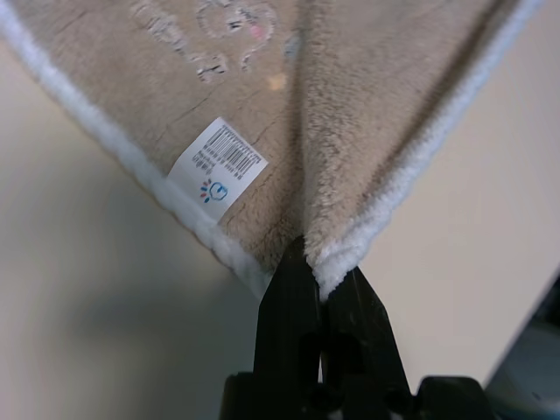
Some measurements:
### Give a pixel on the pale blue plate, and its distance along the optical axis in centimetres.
can't see any pale blue plate

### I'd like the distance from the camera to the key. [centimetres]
no key visible

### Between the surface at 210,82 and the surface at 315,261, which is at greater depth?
surface at 210,82

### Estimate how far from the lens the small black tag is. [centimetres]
no small black tag in view

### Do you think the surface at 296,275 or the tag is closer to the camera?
surface at 296,275

